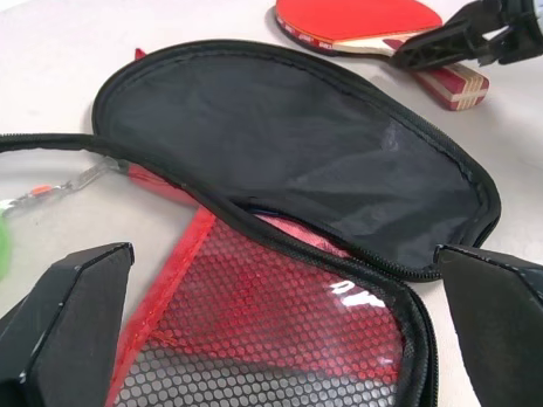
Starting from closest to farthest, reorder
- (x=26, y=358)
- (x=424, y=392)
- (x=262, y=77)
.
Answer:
(x=26, y=358), (x=424, y=392), (x=262, y=77)

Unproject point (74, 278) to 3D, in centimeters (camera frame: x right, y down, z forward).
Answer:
(-3.2, 1.2, 7.2)

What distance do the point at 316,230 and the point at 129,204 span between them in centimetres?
9.4

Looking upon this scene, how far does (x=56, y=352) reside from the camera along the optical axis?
0.205 ft

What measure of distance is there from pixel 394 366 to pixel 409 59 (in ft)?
0.909

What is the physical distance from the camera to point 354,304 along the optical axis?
18.9 centimetres

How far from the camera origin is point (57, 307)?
0.217ft

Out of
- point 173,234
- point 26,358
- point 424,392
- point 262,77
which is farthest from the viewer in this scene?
point 262,77

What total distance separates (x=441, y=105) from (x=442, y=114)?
0.038ft

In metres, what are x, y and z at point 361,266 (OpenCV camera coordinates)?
(0.038, 0.027, 0.199)

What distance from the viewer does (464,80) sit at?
0.344 m

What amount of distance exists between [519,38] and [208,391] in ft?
0.940

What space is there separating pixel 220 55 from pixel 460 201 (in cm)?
20.7

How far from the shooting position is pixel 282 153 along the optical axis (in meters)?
0.282

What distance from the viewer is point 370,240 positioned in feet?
0.751

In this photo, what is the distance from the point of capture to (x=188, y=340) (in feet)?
0.538

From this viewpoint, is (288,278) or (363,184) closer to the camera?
(288,278)

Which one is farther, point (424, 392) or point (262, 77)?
point (262, 77)

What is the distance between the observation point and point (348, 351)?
173mm

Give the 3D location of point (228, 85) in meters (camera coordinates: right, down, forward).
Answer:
(-0.031, -0.083, 0.329)

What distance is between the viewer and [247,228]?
20.7 cm

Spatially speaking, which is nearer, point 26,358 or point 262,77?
point 26,358
